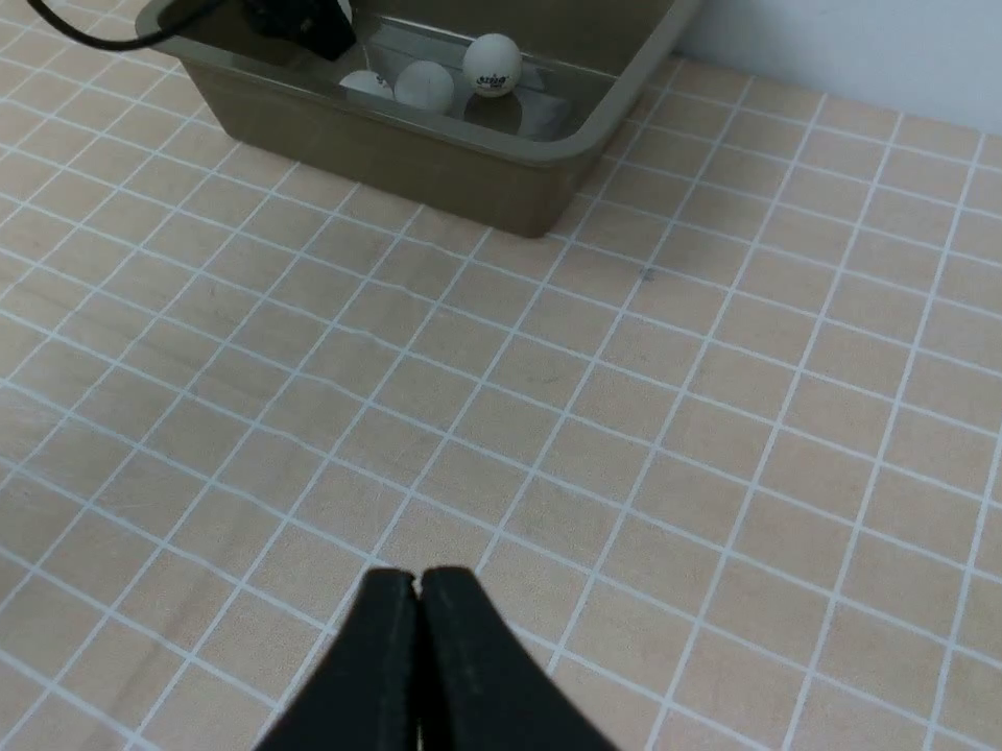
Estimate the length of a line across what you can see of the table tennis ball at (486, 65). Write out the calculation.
Physical size ≈ 3.8 cm
Opposite edges: (462, 65), (521, 65)
Apparent size = 521 − 462 = 59 px
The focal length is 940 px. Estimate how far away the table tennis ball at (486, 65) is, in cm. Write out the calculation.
Distance from the camera = focal length × physical size ÷ apparent size = 940 × 3.8 ÷ 59 = 60.5 cm
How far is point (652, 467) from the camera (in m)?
0.466
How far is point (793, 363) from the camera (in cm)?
49.7
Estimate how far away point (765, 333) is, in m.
0.511
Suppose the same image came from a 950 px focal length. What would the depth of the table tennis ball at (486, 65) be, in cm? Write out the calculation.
Distance from the camera = focal length × physical size ÷ apparent size = 950 × 3.8 ÷ 59 = 61.2 cm
